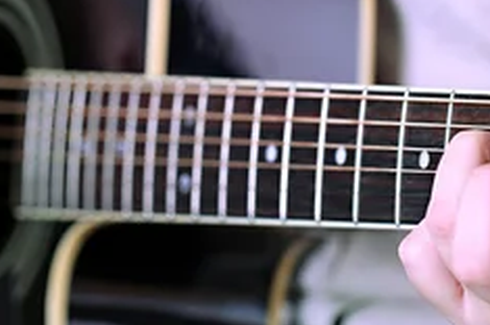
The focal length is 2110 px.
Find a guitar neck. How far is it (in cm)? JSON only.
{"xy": [322, 153], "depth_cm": 74.7}
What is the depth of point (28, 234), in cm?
90.3
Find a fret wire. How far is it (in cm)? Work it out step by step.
Location: (401, 157)
Edges: (397, 221), (407, 90)
Span in pixels = √((407 - 397)² + (221 - 90)²) = 131 px
Real span ≈ 4.5 cm
Distance from the camera = focal length × real span / span in pixels = 2110 × 4.5 / 131 = 72.5 cm
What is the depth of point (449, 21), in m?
0.86
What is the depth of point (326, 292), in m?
0.89
